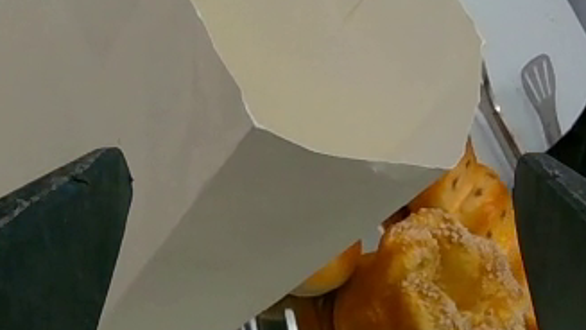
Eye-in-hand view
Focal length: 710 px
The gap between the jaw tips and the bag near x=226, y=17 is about 188 mm.
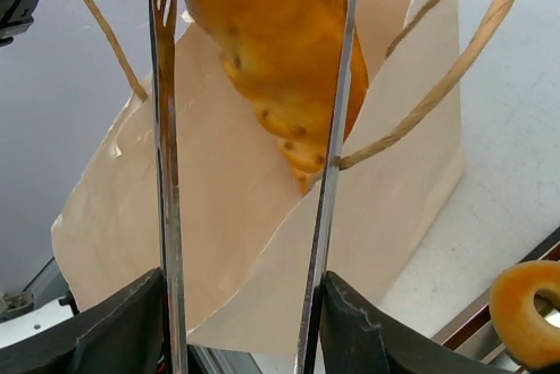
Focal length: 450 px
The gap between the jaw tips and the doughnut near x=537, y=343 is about 308 mm.
